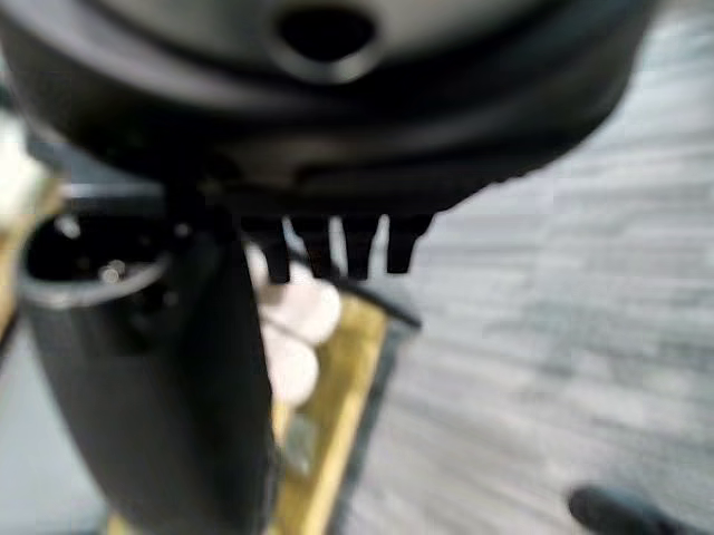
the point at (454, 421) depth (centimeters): 62.1
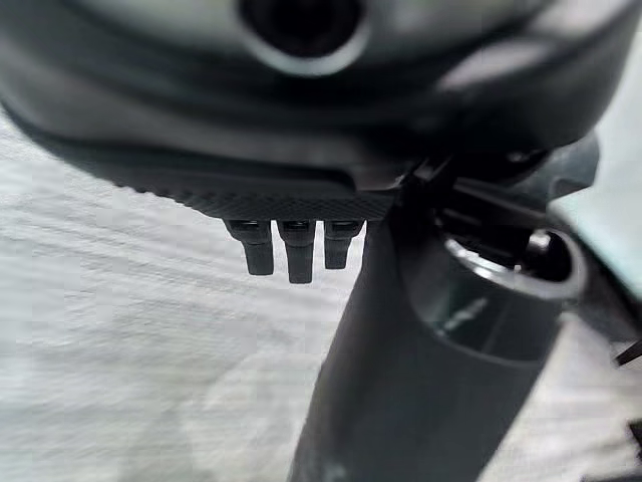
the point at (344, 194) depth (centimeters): 6.8
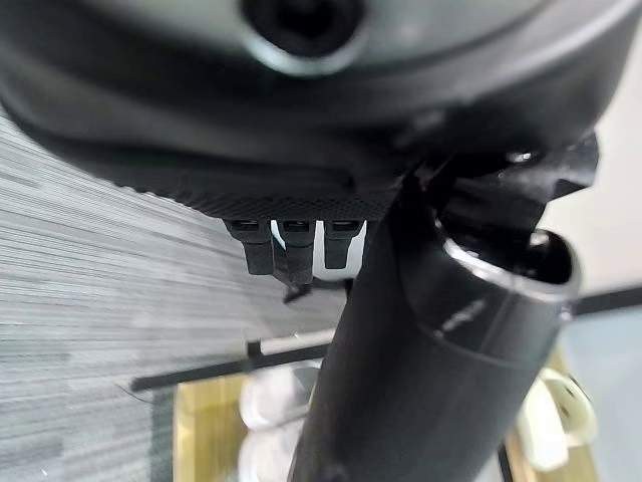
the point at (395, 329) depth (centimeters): 6.5
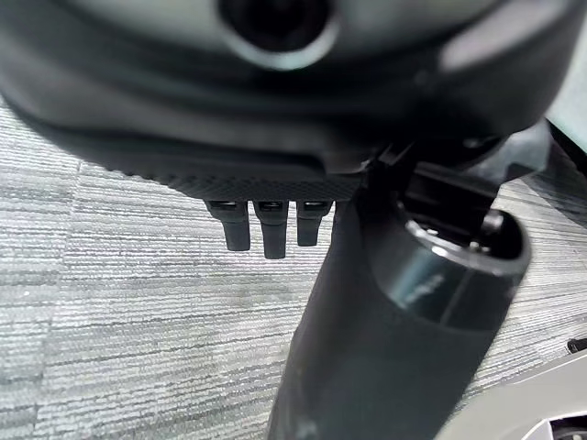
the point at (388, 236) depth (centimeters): 6.1
